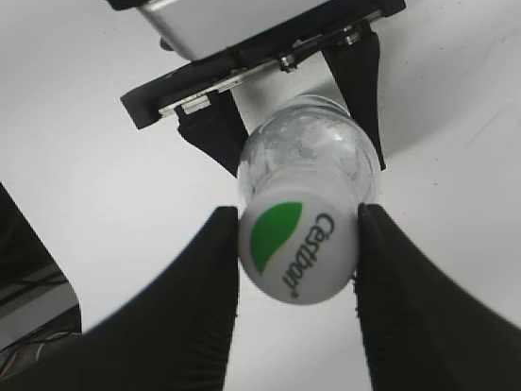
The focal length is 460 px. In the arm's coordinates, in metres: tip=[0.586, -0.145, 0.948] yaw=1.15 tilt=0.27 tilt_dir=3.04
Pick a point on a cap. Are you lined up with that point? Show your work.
Cap: at (297, 250)
Where the gripper would land: (300, 244)
Gap right in the image ≈ 0.000 m
Gap up in the image ≈ 0.004 m
Image right, in the arm's axes = (cos(yaw), sin(yaw)) = (cos(1.15), sin(1.15)) = (0.408, 0.913)
Image up, in the arm's axes = (-sin(yaw), cos(yaw)) = (-0.913, 0.408)
Move = gap right × image right + gap up × image up = 0.000 × (0.408, 0.913) + 0.004 × (-0.913, 0.408) = (-0.004, 0.002) m
Target = tip + move = (0.586, -0.145) + (-0.004, 0.002) = (0.582, -0.143) m
Distance to move = √((-0.004)² + 0.002²) = 0.004 m
Lined up (within 0.02 m)? 0.004 < 0.02, so yes
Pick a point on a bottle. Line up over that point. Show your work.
Bottle: at (307, 150)
Where the gripper would land: (300, 244)
Gap right in the image ≈ 0.000 m
Gap up in the image ≈ 0.019 m
Image right, in the arm's axes = (cos(yaw), sin(yaw)) = (cos(1.15), sin(1.15)) = (0.408, 0.913)
Image up, in the arm's axes = (-sin(yaw), cos(yaw)) = (-0.913, 0.408)
Move = gap right × image right + gap up × image up = 0.000 × (0.408, 0.913) + 0.019 × (-0.913, 0.408) = (-0.017, 0.008) m
Target = tip + move = (0.586, -0.145) + (-0.017, 0.008) = (0.569, -0.137) m
Distance to move = √((-0.017)² + 0.008²) = 0.019 m
Lined up before moving (within 0.02 m)? 0.019 < 0.02, so yes
